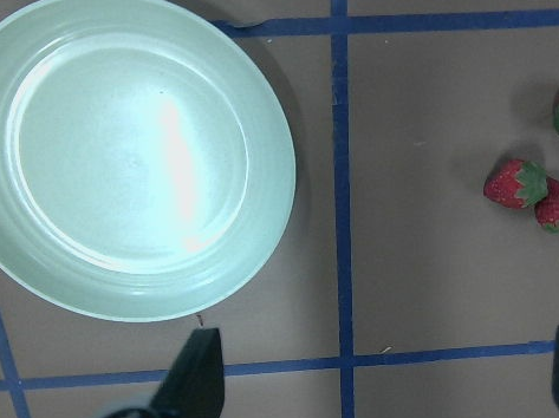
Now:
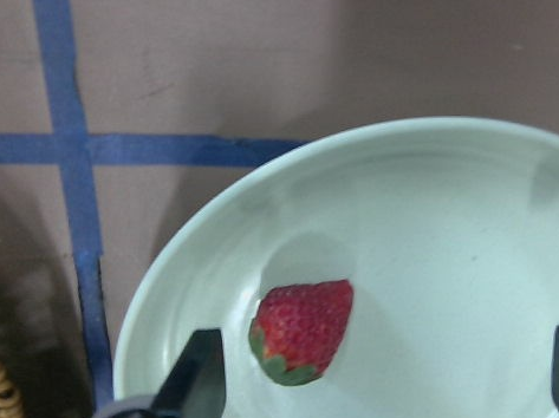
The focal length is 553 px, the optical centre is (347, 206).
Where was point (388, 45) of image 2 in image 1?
out of view
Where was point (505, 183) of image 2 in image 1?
[149, 36]
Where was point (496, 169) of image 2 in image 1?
[138, 26]
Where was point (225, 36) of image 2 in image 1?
out of view
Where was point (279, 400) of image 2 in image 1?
[63, 199]
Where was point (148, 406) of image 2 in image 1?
on the gripper
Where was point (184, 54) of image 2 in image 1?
out of view
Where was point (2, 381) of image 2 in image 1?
out of view
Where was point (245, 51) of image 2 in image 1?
out of view
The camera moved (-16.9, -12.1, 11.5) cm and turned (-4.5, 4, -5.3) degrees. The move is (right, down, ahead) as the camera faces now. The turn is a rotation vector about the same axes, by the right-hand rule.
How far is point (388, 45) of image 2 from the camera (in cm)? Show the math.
In image 1: out of view, so can't triangulate
Depth by eye ≈ 16.3 cm
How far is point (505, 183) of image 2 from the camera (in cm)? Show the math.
In image 1: (149, 36)
Lens distortion: small
Corrected for the turn = (149, 36) rotated by (4.5, -4, 5.3) degrees = (117, -39)
Parallax in x = 117 − 505 = -388 px
Pixels from centre = 117 − 347 = -230 px
Depth = (focal length × move right − pixels from centre × move ahead) / parallax = (553 × (-16.9) − (-230) × 11.5) / (-388) = (-9345.7 − (-2645)) / (-388) = -6700.7 / (-388) = 17.3 cm
